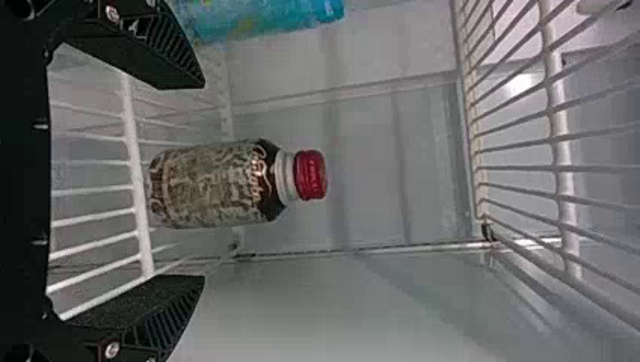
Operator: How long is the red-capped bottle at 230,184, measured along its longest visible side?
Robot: 0.13 meters
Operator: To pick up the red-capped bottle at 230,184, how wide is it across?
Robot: 0.06 meters
